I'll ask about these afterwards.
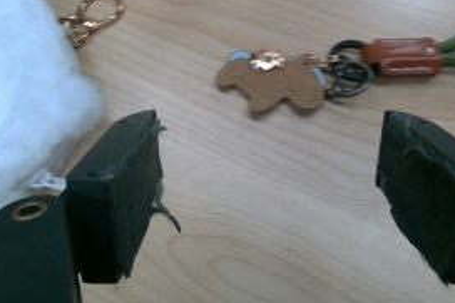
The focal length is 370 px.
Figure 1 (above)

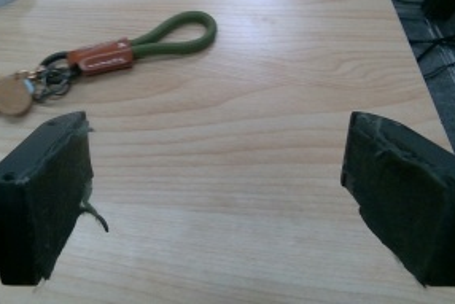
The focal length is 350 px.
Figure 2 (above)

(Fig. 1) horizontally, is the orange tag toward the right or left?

right

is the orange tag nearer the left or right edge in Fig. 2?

left

